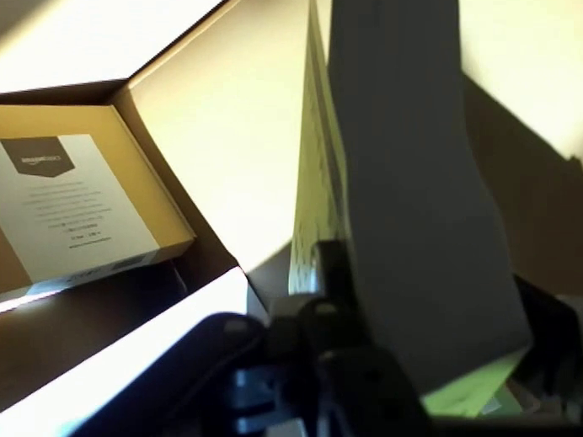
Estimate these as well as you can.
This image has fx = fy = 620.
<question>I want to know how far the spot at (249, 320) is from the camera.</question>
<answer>I'd estimate 0.12 metres.</answer>
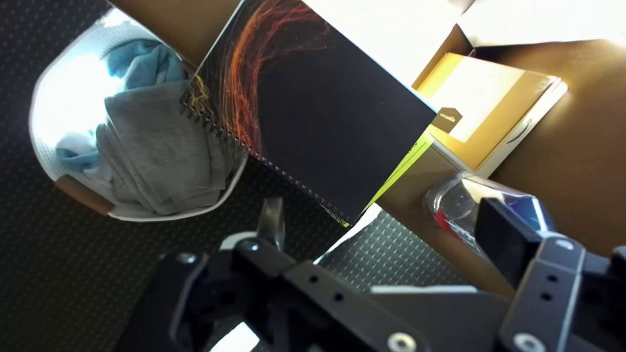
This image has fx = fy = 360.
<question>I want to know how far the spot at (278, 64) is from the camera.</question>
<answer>I'd estimate 0.35 metres.</answer>
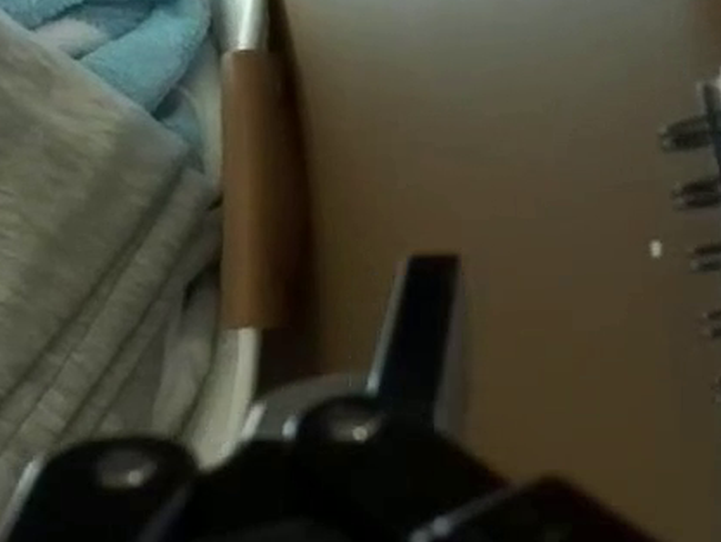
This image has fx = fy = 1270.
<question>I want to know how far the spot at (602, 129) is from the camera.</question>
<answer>I'd estimate 0.27 metres.</answer>
